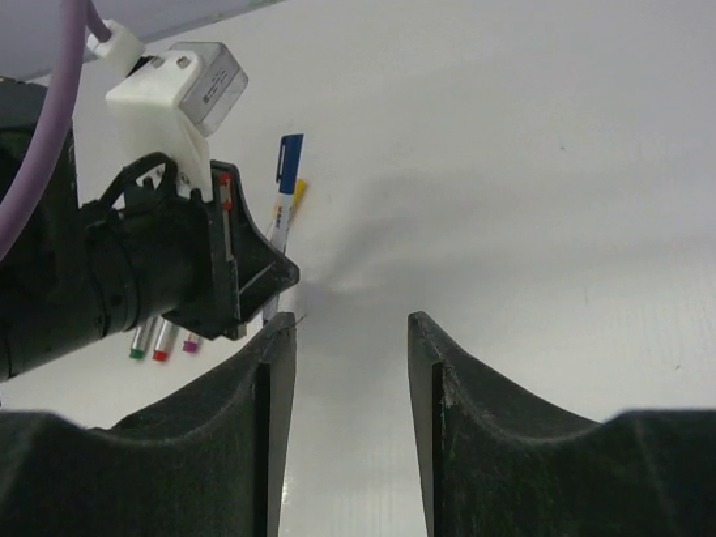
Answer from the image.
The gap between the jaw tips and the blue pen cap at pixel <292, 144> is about 22.4 centimetres.
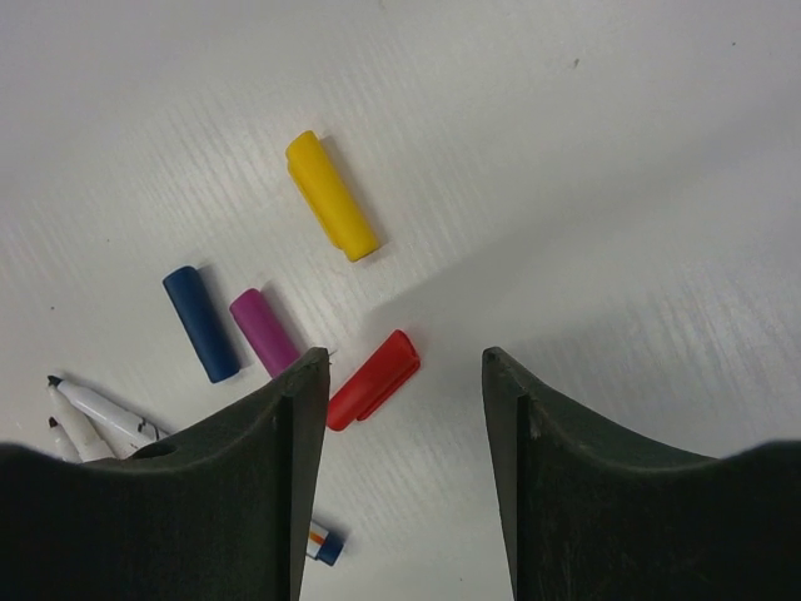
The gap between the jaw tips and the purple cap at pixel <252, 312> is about 5.6 centimetres.
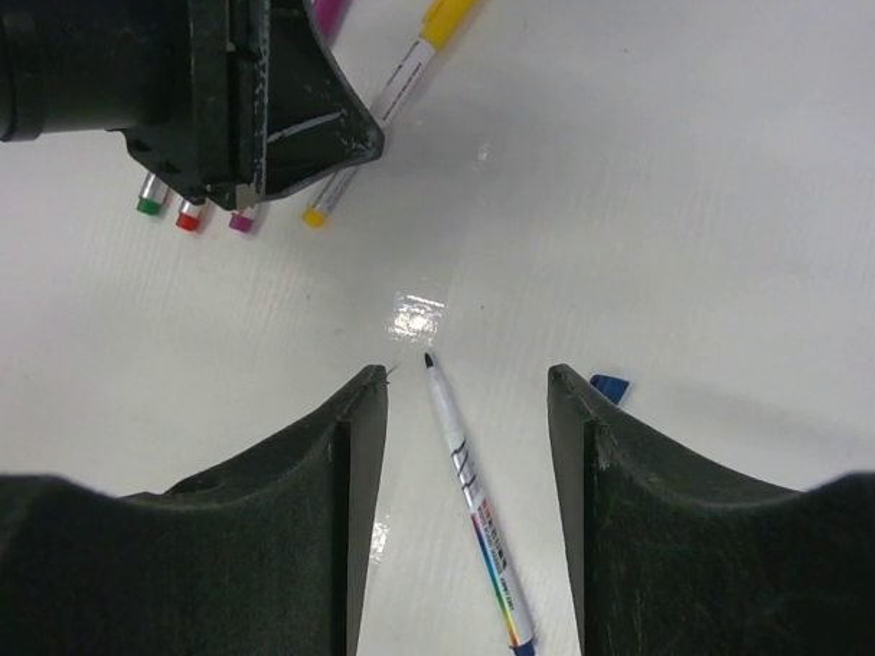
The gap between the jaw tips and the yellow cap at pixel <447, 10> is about 18.8 centimetres.
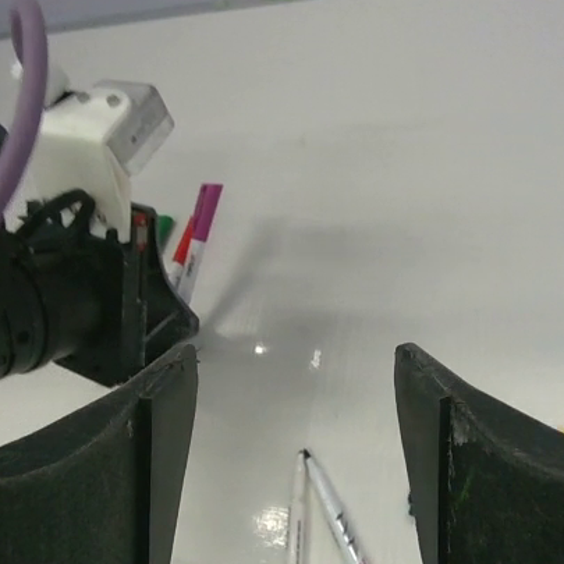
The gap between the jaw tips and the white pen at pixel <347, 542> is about 19.5 centimetres.
